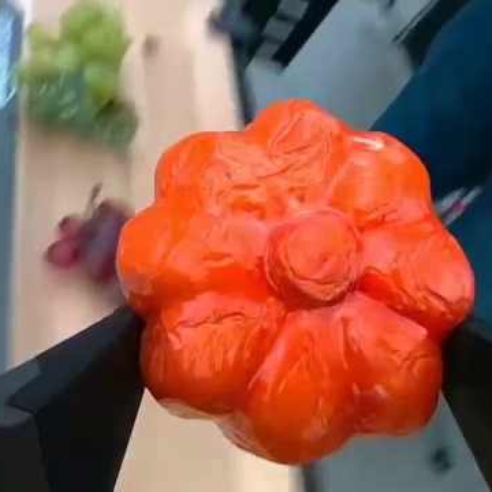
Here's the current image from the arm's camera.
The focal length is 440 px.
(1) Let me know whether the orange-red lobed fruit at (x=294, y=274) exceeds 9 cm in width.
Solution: No
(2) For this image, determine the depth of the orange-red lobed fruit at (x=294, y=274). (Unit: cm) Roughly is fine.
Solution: 8 cm
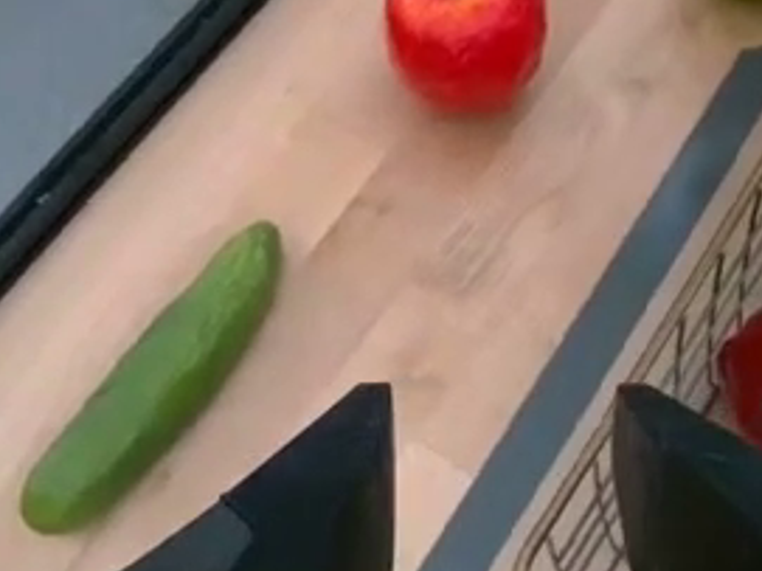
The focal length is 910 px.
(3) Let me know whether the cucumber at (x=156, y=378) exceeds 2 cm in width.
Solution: Yes
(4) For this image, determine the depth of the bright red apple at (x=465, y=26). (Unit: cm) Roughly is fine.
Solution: 41 cm
